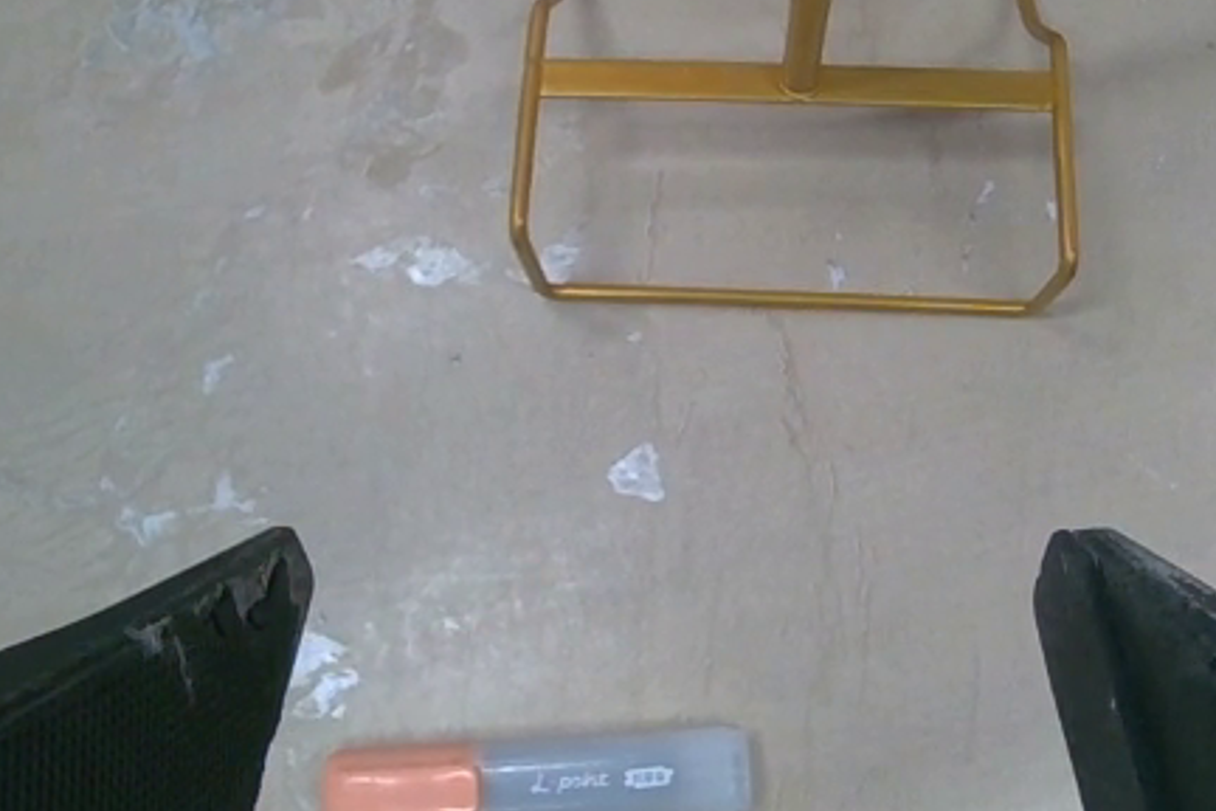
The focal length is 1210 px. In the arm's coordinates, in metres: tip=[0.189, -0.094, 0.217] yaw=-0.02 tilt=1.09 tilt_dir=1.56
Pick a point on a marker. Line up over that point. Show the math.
Marker: at (665, 775)
Going straight down, the gripper lands at: (745, 620)
Error right in the image ~ -0.021 m
Error up in the image ~ -0.041 m
Image right, in the arm's axes = (cos(yaw), sin(yaw)) = (cos(-0.02), sin(-0.02)) = (1.000, -0.020)
Image up, in the arm's axes = (-sin(yaw), cos(yaw)) = (0.020, 1.000)
Move = error right * image right + error up * image up = -0.021 * (1.000, -0.020) + (-0.041) * (0.020, 1.000) = (-0.022, -0.041) m
Target = tip + move = (0.189, -0.094) + (-0.022, -0.041) = (0.167, -0.135) m
Distance to move = sqrt((-0.022)**2 + (-0.041)**2) = 0.047 m
Lined up already (within 0.02 m)? 0.047 >= 0.02, so no
